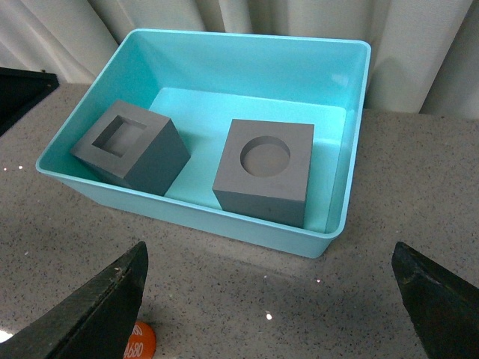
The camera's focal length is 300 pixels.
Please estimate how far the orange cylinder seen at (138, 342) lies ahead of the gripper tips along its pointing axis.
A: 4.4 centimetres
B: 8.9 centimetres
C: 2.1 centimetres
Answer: B
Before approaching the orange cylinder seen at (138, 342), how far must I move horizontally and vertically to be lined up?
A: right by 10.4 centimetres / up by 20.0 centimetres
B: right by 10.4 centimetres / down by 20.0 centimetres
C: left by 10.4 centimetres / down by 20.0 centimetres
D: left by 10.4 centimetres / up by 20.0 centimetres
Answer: C
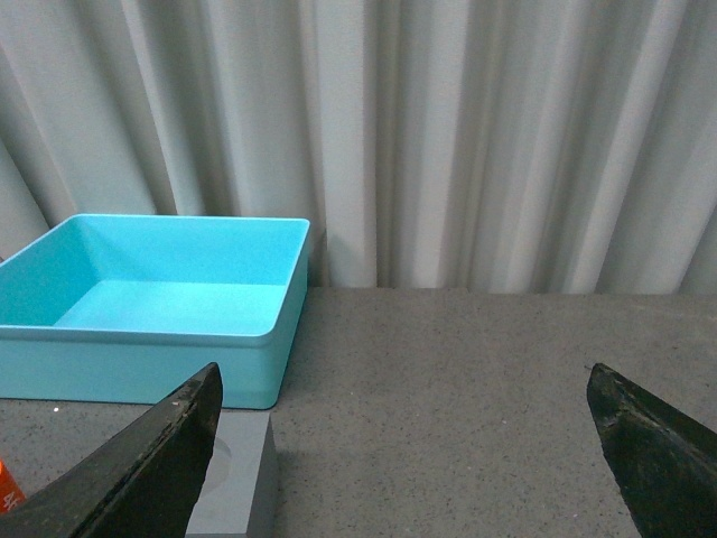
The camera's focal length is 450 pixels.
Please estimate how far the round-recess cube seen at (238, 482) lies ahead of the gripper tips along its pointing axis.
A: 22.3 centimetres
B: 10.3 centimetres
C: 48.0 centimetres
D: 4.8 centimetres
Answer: B
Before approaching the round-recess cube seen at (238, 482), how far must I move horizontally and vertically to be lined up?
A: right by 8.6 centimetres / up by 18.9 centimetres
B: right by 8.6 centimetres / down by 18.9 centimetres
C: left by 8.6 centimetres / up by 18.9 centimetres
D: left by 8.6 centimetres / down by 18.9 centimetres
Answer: D
